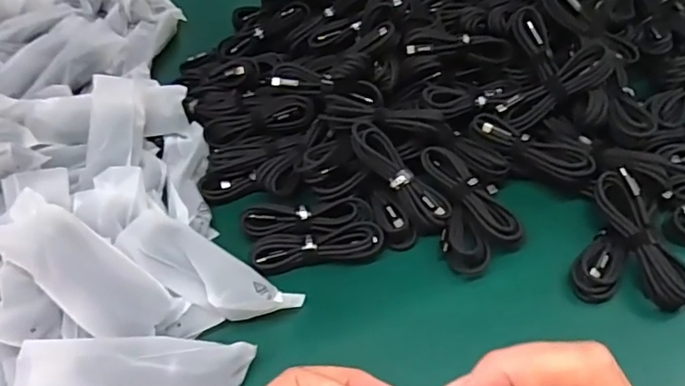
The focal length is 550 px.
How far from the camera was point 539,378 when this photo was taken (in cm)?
17.7

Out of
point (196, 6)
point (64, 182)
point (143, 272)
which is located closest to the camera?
point (143, 272)

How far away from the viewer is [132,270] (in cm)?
41.9

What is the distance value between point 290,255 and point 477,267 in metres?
0.155

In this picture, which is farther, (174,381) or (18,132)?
(18,132)

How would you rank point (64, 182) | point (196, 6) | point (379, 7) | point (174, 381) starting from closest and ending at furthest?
point (174, 381) → point (64, 182) → point (379, 7) → point (196, 6)

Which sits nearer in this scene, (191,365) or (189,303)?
(191,365)

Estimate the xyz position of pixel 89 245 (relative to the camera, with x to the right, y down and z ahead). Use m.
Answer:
(-0.189, 0.040, 0.409)

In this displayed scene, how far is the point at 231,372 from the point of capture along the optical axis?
0.392 m

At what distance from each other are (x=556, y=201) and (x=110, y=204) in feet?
1.269

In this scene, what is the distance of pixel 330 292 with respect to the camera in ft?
1.540

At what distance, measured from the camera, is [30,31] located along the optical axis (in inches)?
25.23

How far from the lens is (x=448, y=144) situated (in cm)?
50.1

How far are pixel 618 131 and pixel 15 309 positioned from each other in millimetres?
508

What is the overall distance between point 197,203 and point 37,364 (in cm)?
18.8

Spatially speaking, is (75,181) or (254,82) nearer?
(75,181)

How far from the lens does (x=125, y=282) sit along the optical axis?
411 mm

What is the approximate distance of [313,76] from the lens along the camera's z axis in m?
0.535

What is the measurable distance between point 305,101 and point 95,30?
29.4 cm

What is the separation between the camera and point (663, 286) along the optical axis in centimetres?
40.4

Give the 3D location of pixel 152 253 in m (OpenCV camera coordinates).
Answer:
(-0.153, 0.049, 0.441)

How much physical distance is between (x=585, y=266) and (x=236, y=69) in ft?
1.268

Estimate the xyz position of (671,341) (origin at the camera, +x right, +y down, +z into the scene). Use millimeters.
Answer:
(243, 110, 405)
